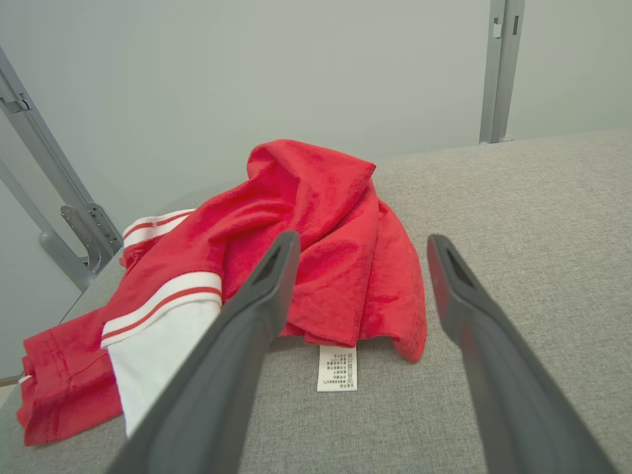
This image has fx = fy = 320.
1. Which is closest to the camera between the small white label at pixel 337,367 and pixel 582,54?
The small white label at pixel 337,367.
